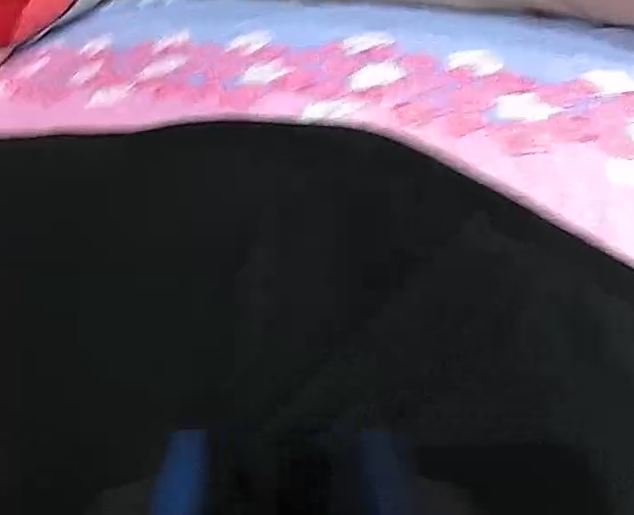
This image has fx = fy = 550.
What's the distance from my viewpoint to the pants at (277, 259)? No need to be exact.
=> About 9 inches.
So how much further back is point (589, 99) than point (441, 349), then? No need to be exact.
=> About 6 inches.
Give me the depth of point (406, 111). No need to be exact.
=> About 13 inches.
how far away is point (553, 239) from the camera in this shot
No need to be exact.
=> About 8 inches.
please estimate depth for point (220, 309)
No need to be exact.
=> About 8 inches.
